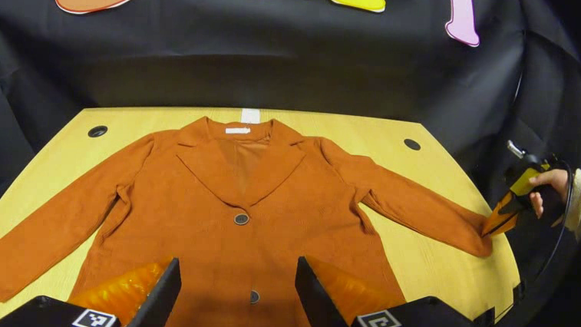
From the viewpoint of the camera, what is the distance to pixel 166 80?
52.4 cm

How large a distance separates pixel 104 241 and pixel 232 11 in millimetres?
545

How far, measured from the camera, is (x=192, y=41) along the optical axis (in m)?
0.452

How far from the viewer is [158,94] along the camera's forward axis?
556 millimetres

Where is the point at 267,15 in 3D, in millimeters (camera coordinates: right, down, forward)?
(-32, -359, 437)

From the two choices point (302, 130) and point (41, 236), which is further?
point (302, 130)

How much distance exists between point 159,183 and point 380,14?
63.5 cm

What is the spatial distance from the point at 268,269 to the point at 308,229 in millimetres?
95

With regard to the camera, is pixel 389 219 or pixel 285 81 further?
pixel 285 81

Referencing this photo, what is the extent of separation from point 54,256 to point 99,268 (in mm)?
87

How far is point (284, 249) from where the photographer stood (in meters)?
0.315

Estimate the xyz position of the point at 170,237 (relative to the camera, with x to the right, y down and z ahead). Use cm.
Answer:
(-16.3, 11.9, 29.6)

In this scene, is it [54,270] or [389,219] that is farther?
[389,219]

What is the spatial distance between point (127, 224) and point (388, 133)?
671 mm

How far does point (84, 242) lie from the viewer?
24.8 centimetres

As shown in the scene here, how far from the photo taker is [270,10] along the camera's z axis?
0.429 metres

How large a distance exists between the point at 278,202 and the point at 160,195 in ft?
0.638

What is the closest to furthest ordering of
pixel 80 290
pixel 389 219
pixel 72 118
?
pixel 80 290 < pixel 389 219 < pixel 72 118

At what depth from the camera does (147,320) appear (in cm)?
7.1

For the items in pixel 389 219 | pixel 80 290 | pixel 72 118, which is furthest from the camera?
pixel 72 118

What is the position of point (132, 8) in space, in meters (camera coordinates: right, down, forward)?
(-0.323, -0.398, 0.350)

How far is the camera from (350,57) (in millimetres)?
533

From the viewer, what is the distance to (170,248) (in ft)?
0.924
